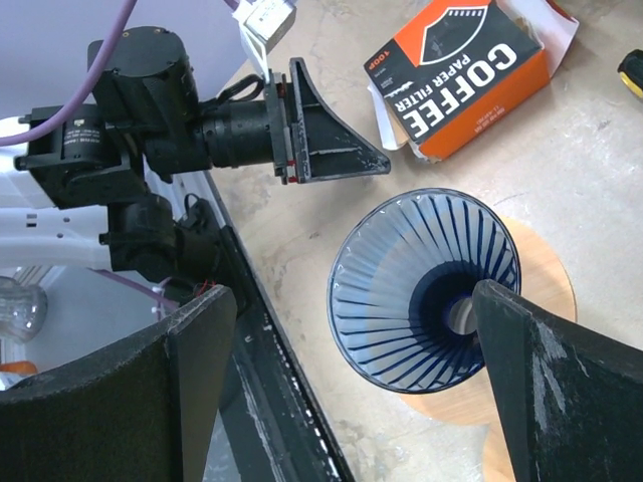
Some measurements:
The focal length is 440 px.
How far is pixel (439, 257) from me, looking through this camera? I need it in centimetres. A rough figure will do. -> about 24 centimetres
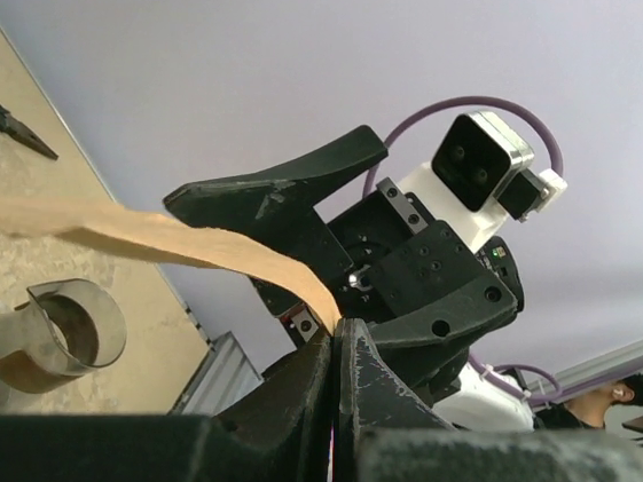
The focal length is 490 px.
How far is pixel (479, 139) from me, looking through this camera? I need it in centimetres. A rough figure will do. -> about 24 centimetres
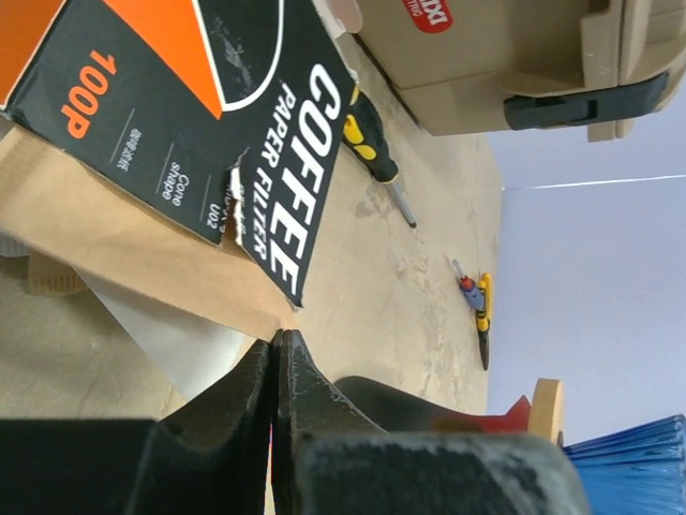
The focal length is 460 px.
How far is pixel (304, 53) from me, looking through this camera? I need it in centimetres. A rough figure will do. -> about 20 centimetres
